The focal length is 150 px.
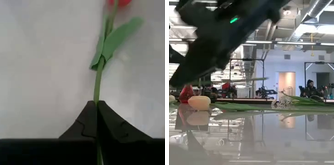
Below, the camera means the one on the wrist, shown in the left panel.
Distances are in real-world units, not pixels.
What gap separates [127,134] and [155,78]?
0.347 feet

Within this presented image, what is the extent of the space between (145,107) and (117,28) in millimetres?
89

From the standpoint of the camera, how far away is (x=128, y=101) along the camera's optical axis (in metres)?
0.140

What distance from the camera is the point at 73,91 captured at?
0.470 ft

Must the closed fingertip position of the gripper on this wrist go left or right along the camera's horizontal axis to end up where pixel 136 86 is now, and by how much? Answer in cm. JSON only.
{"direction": "right", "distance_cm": 4.2}

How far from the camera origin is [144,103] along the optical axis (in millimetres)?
139

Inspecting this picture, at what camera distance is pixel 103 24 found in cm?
16.9

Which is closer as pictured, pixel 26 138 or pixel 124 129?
pixel 124 129

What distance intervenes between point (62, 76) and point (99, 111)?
0.073 m

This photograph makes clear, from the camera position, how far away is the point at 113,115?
80 millimetres

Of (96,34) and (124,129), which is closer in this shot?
(124,129)

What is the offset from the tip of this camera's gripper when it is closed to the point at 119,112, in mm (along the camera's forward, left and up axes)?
(27, -23, -9)

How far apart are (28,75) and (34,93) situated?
0.020m

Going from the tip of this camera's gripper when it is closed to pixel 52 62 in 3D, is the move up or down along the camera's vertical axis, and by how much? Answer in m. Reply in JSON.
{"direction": "up", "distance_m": 0.039}

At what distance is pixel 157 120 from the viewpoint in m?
0.134

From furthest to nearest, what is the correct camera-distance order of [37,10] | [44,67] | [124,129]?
[37,10] → [44,67] → [124,129]

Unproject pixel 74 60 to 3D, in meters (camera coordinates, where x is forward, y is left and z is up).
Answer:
(0.155, 0.008, 0.023)

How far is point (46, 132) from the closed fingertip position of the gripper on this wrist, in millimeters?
55

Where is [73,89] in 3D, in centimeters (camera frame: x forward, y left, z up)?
(14.4, 0.8, -0.7)

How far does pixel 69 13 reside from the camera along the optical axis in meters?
0.175

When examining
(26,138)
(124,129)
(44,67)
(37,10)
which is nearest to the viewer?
(124,129)

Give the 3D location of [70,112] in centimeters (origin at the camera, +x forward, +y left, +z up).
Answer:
(13.7, 1.1, -2.8)

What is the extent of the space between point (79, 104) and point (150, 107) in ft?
0.219

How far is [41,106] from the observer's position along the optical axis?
0.139 m

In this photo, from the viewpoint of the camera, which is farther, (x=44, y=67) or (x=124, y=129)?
(x=44, y=67)

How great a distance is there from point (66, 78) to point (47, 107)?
0.109 ft

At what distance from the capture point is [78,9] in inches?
6.99
